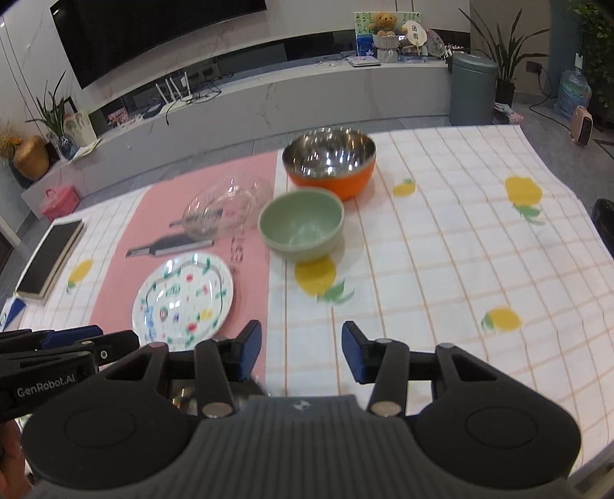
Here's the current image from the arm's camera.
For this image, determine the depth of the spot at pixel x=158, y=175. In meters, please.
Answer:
1.477 meters
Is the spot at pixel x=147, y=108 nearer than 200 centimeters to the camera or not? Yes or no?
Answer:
Yes
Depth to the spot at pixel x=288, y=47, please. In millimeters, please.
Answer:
1344 millimeters
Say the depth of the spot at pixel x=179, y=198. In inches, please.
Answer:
19.8 inches
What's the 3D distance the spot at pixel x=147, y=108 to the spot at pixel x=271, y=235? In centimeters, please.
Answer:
170.8 centimeters
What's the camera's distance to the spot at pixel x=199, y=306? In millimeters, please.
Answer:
327 millimeters
